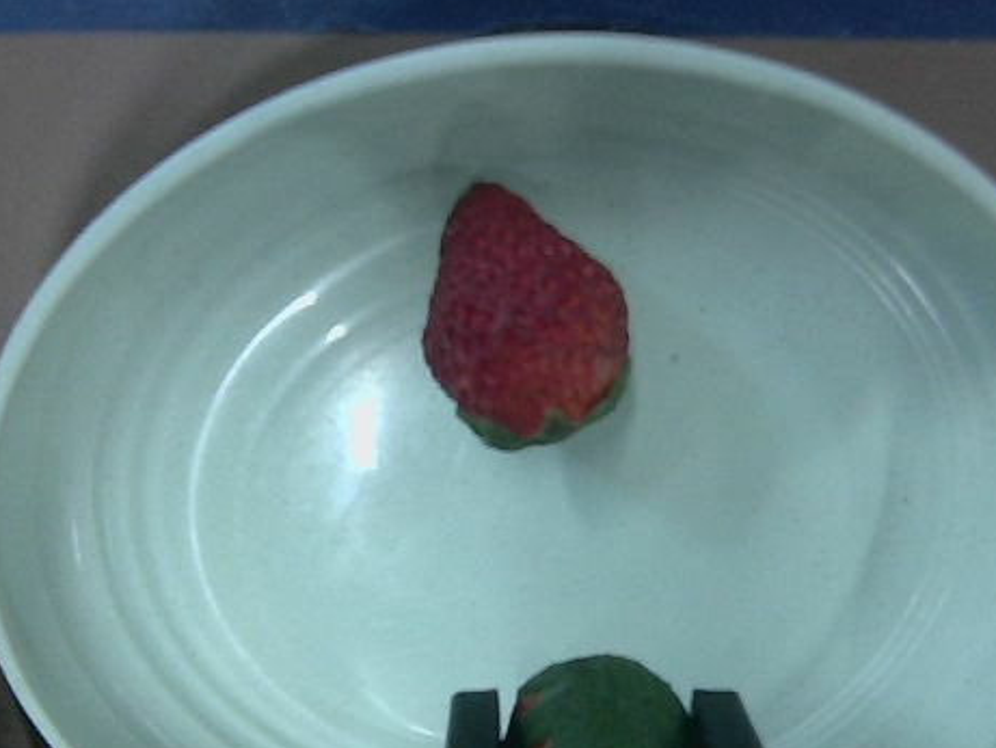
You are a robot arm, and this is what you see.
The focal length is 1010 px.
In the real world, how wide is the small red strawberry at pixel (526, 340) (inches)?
1.3 inches

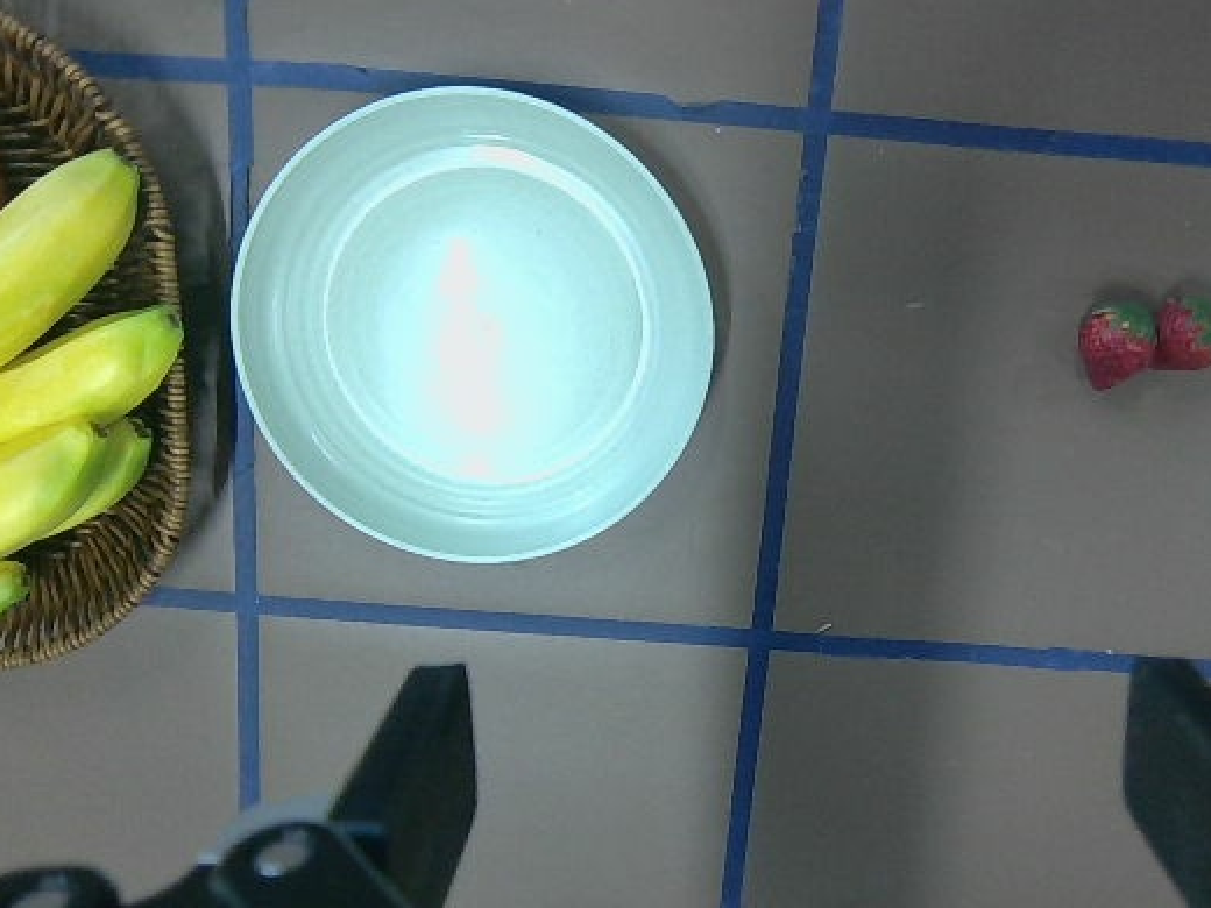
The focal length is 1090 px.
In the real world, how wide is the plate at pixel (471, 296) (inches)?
7.7 inches

